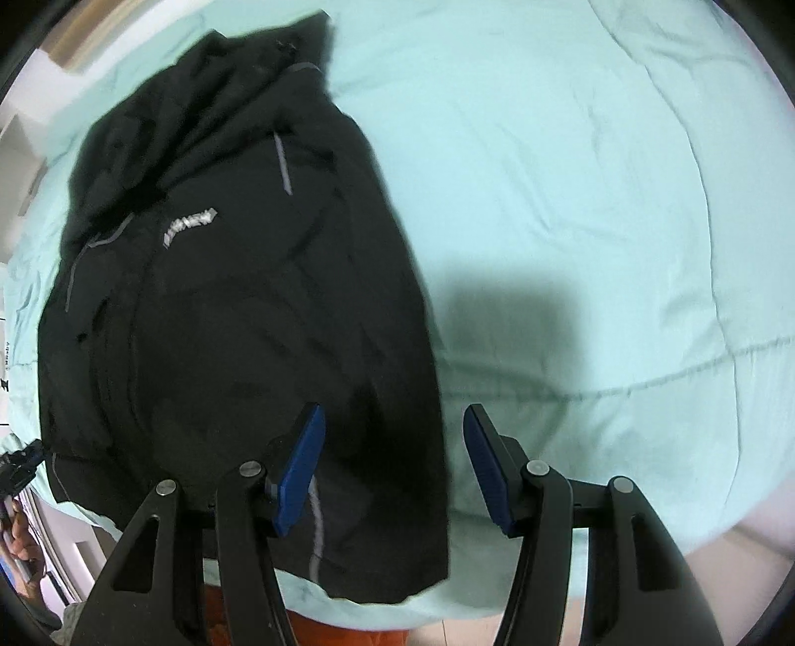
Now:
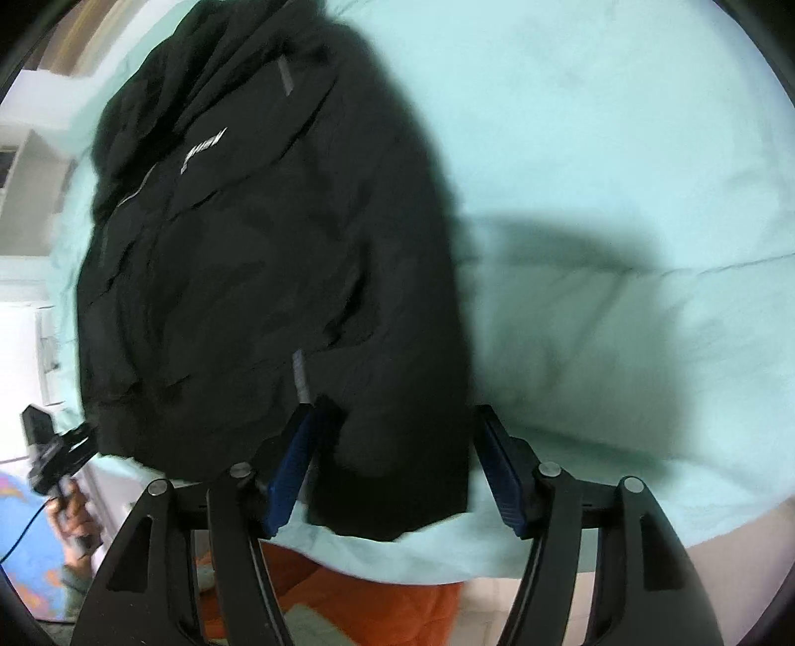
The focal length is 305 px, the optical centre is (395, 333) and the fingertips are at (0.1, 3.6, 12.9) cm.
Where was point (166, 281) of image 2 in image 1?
[154, 366]
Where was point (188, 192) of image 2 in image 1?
[174, 273]
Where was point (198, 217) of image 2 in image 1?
[188, 308]
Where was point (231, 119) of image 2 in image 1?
[224, 200]
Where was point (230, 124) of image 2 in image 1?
[223, 206]
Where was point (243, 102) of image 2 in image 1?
[238, 183]
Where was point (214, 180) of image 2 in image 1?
[205, 270]
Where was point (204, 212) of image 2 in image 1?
[196, 305]
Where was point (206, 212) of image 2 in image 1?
[198, 305]
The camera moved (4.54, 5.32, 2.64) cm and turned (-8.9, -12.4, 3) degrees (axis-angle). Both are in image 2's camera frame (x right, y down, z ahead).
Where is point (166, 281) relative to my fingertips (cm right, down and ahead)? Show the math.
Same point in image 1: (154, 366)
Lens distortion: too large to triangulate
Estimated depth ≈ 18.6 cm
Right of the camera ≈ -17.9 cm
Down from the camera ≈ -4.1 cm
From the fingertips = (right, down, depth) − fingertips = (-17.9, -4.1, 18.6) − (0.1, 3.6, 12.9) = (-18.0, -7.7, 5.7) cm
Is that point where the fingertips would close? no
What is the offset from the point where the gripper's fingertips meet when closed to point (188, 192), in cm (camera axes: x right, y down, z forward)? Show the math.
Same point in image 1: (174, 273)
Lens distortion: too large to triangulate
Estimated depth ≈ 18.3 cm
Right of the camera ≈ -16.7 cm
Down from the camera ≈ -11.4 cm
From the fingertips = (right, down, depth) − fingertips = (-16.7, -11.4, 18.3) − (0.1, 3.6, 12.9) = (-16.8, -15.0, 5.4) cm
Is that point where the fingertips would close? no
